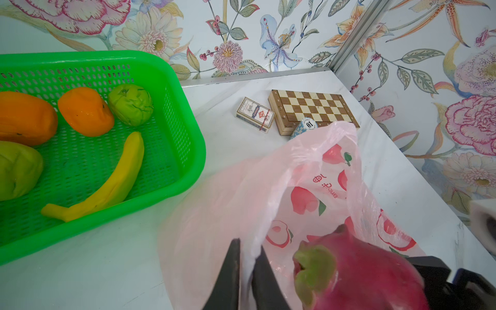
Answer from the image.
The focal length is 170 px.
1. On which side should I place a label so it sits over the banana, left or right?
Left.
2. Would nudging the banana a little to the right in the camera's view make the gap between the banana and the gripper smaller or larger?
Smaller.
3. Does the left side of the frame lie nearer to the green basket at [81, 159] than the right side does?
Yes.
